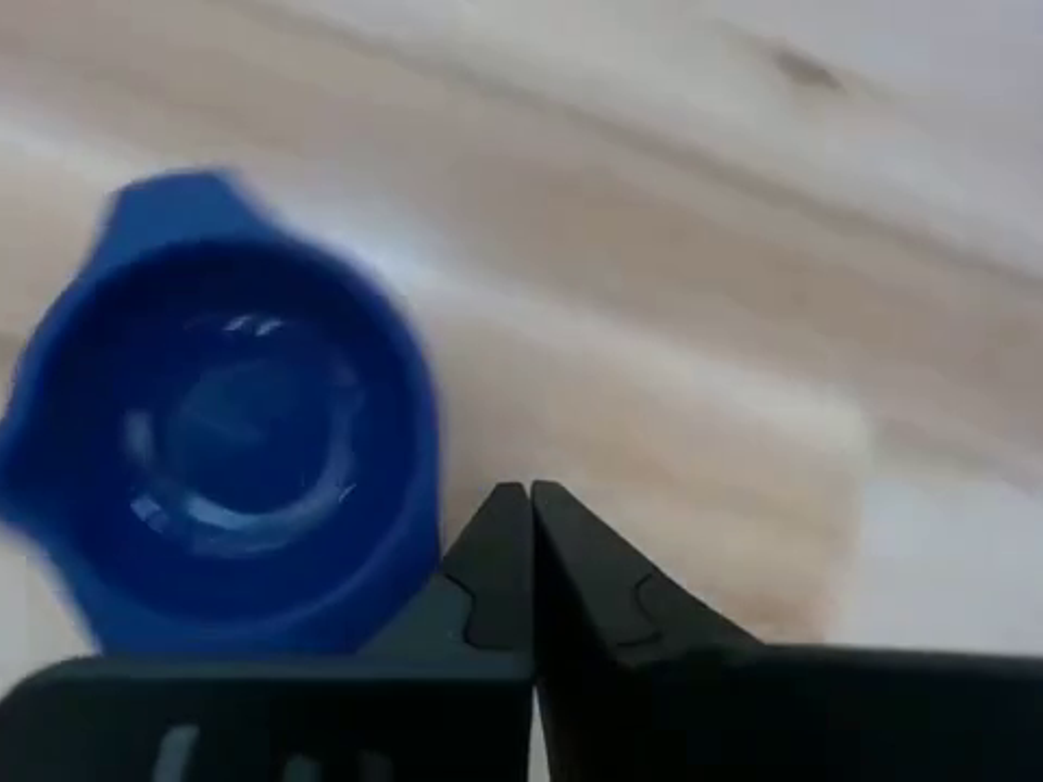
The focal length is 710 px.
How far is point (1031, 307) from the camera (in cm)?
13.1
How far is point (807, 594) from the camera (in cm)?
12.0
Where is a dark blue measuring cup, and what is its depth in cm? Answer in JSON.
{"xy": [209, 459], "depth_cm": 10.9}
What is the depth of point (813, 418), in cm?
12.3
